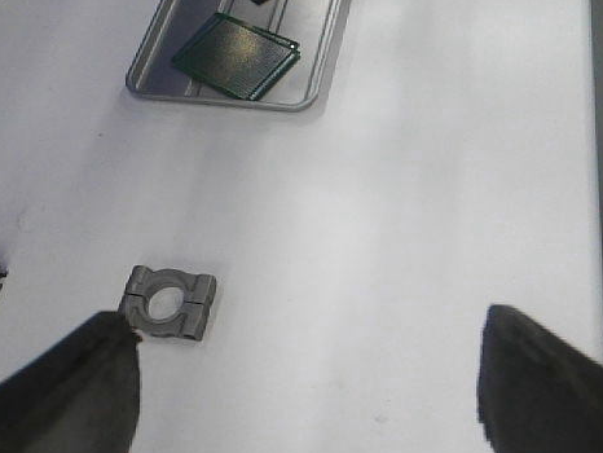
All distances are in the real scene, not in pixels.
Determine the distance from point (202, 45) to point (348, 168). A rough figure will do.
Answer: 16 cm.
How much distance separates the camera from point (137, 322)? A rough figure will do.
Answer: 37 cm.
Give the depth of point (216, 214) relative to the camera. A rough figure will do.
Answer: 41 cm.
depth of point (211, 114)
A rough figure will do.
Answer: 45 cm.
